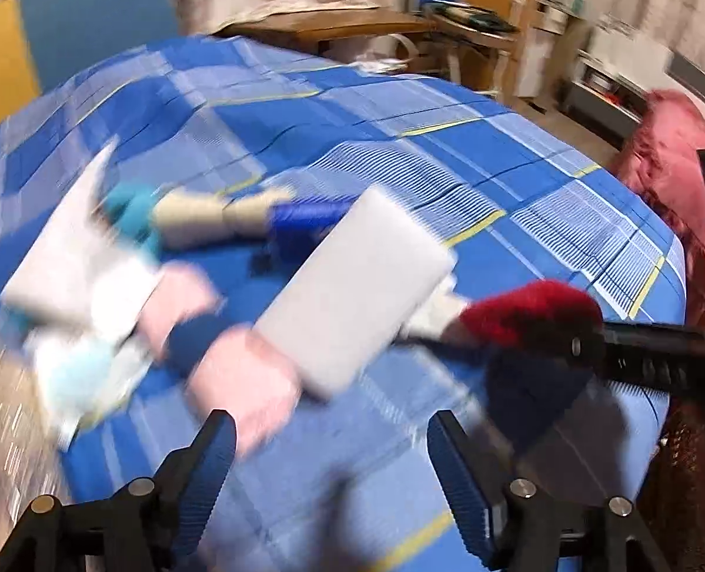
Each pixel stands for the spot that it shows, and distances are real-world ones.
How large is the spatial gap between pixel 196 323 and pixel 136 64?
0.555 meters

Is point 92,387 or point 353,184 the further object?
point 353,184

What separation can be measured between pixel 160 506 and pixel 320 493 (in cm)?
12.3

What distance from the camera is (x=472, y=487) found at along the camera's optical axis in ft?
0.237

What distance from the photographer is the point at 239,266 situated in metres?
0.264

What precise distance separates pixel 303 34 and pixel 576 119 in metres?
2.168

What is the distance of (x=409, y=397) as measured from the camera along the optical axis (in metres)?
0.204

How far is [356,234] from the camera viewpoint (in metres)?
0.187

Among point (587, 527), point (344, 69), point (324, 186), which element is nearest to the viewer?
point (587, 527)

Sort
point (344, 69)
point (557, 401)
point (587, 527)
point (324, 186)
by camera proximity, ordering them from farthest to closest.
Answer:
point (344, 69)
point (324, 186)
point (557, 401)
point (587, 527)

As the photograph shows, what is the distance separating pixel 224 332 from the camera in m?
0.189

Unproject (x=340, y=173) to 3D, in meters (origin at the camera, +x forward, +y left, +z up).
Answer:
(0.343, 0.011, 0.111)

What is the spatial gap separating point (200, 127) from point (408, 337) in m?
0.342

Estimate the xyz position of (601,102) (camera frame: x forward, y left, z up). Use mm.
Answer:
(1748, -1652, 1252)

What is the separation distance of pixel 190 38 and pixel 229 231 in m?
0.744

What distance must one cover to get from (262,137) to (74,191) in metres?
0.222

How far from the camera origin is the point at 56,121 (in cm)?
41.6

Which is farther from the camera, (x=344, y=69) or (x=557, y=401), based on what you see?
(x=344, y=69)

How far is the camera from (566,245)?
30.7cm

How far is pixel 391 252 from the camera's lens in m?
0.184

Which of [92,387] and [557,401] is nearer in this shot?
[92,387]

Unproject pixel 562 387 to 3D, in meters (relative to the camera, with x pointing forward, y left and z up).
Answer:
(0.212, -0.146, -0.066)

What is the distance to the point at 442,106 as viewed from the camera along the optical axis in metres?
0.480
